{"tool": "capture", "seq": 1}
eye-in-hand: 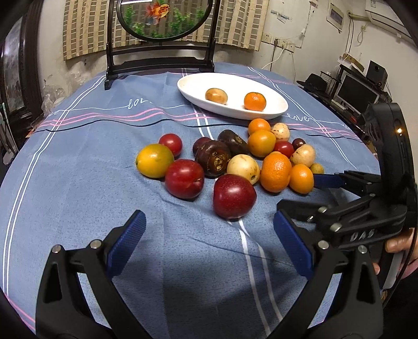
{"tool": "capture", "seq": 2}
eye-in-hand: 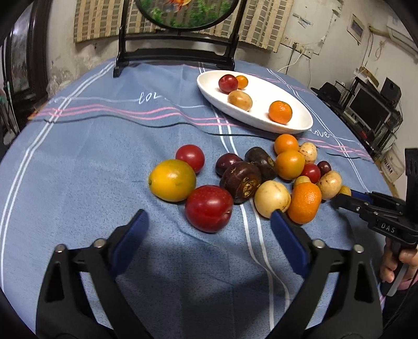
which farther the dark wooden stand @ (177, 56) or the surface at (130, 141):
The dark wooden stand @ (177, 56).
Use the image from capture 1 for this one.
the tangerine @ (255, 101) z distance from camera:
289 mm.
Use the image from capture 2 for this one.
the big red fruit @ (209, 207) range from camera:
114 mm.
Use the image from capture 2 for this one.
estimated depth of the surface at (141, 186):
145 mm.
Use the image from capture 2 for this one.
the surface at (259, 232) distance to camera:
140 mm.
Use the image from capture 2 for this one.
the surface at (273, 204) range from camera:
133 mm.
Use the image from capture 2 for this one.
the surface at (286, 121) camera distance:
262 mm.
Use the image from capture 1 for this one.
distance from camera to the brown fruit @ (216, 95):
285 mm.
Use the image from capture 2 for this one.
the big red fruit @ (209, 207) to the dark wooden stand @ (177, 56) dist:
469 mm.
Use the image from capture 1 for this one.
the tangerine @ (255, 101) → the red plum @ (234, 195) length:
229 mm.
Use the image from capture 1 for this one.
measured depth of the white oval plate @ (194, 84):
366 mm.
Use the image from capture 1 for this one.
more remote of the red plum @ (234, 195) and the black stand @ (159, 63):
The black stand.
